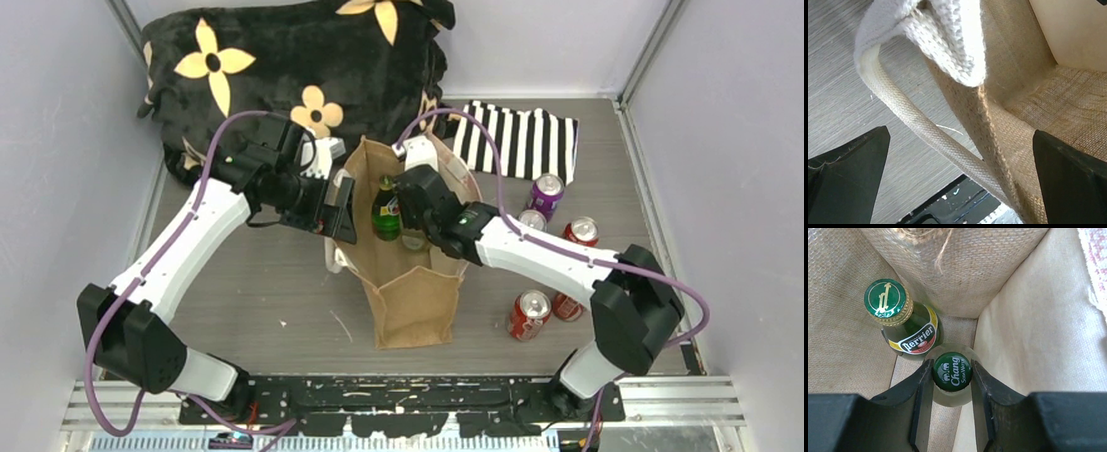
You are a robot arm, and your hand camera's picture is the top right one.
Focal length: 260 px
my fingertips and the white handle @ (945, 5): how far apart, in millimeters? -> Straight-line range from the fingertips to the white handle @ (945, 5): 104 mm.
